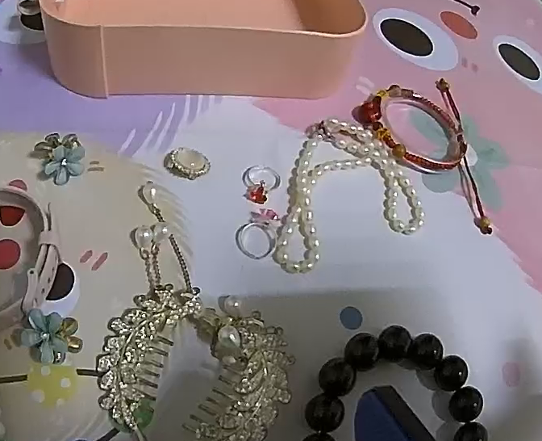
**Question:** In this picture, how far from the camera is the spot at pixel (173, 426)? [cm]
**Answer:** 17.4 cm

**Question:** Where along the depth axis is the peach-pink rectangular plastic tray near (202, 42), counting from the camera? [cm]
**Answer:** 23.3 cm

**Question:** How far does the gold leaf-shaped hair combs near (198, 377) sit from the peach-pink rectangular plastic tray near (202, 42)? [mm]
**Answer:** 156 mm

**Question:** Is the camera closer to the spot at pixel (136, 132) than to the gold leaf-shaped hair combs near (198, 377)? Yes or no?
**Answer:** no

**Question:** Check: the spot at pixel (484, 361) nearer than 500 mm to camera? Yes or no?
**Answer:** yes

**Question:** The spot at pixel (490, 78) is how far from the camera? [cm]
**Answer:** 33.8 cm

